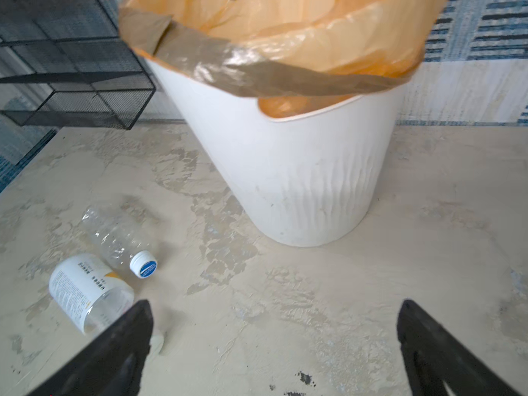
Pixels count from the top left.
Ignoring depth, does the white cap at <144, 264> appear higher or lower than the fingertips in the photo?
Higher.

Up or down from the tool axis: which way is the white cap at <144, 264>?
Down.

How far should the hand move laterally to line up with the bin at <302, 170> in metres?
0.022 m right.

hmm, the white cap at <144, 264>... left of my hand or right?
Left.

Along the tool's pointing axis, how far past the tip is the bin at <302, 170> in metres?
About 0.145 m.

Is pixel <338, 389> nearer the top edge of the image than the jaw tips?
No.

